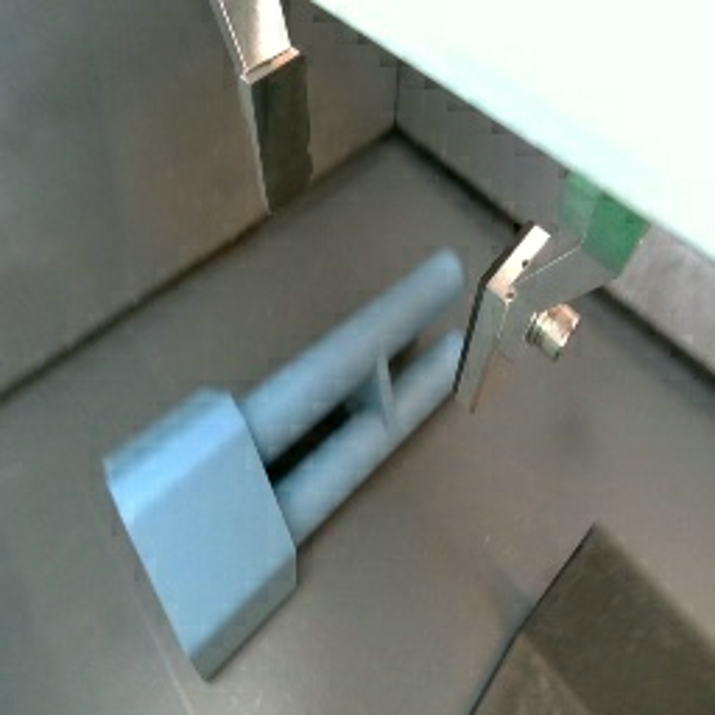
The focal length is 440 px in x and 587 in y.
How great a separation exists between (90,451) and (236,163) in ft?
0.450

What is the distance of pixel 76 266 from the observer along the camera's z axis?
0.210 meters

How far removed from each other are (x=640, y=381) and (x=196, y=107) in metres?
0.260

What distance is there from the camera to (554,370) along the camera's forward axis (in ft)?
0.742

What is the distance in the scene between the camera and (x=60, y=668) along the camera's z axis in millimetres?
156

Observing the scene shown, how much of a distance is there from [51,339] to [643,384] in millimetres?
296

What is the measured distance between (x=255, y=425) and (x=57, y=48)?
0.565 feet

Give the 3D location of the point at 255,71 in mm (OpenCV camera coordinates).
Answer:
(-27, -63, 126)

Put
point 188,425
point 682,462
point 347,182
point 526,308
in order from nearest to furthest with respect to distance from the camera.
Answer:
point 526,308
point 188,425
point 682,462
point 347,182

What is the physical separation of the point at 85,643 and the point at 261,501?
0.085m

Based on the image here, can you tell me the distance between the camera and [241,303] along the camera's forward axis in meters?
0.238

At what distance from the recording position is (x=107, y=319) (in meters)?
0.219

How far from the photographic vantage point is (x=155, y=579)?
0.124 metres

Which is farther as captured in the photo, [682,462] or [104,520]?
[682,462]

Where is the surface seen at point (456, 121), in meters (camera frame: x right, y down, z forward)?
(0.071, -0.117, 0.286)

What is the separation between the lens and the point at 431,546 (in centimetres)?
18.1

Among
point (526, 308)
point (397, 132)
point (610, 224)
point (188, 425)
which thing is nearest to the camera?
point (610, 224)

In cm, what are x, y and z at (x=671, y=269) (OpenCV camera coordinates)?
(16.9, -3.5, 22.6)

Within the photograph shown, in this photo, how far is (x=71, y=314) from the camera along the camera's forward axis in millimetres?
210

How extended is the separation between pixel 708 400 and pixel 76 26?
341 millimetres

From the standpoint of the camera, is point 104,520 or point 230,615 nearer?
point 230,615

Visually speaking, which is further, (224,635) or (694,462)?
(694,462)

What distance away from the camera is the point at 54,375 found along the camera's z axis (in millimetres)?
212
